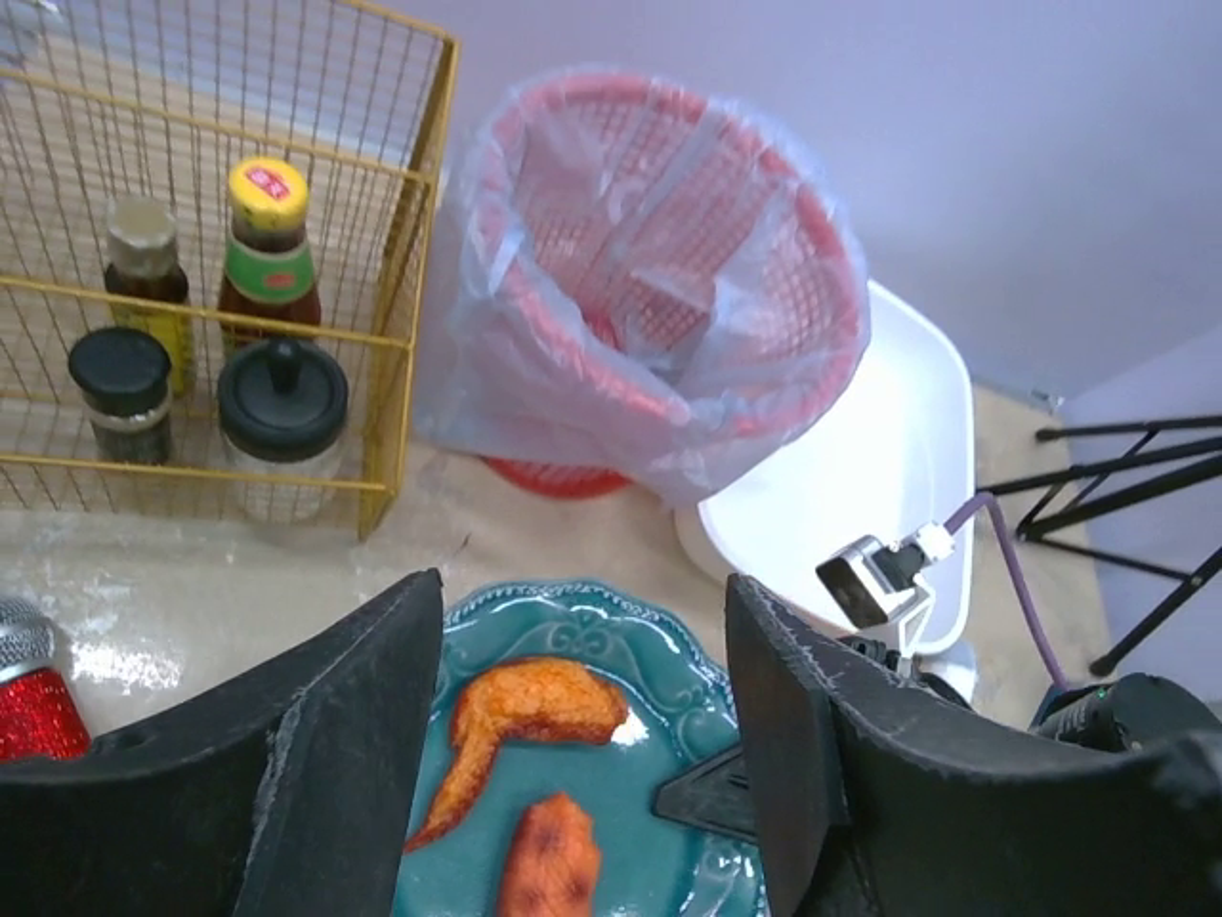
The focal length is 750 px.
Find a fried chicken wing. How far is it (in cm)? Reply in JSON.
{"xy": [554, 860], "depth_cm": 29.0}
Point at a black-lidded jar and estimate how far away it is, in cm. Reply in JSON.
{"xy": [117, 363], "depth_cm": 35.6}
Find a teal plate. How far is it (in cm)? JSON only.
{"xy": [663, 870], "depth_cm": 33.0}
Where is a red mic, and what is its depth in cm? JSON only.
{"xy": [41, 721], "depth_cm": 37.0}
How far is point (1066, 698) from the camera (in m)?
0.33
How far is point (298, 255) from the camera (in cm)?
36.0
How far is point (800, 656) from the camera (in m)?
0.10
